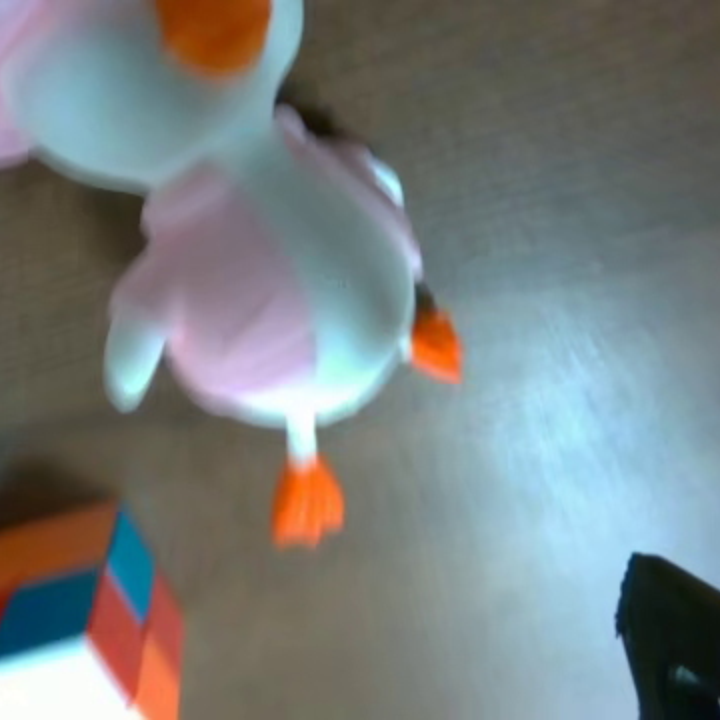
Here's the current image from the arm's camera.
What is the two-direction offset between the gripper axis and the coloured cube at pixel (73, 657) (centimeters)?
Left 4.4 centimeters, down 4.5 centimeters.
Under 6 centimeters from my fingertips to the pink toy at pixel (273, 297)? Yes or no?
Yes.
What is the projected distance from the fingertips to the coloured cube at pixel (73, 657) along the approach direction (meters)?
0.027 meters.
